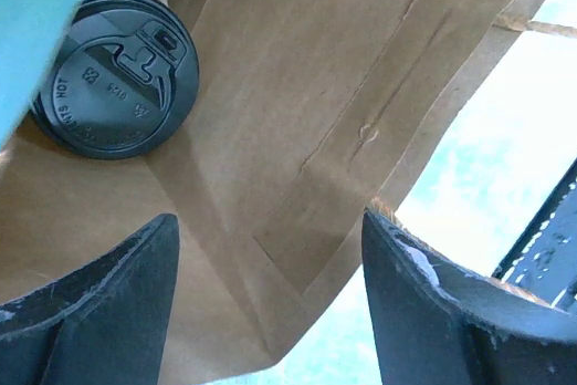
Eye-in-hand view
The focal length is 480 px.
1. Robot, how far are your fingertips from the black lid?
Looks like 13.9 centimetres.
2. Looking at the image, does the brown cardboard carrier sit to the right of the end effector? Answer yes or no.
Yes
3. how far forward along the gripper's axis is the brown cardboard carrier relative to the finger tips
Still 11.1 centimetres.
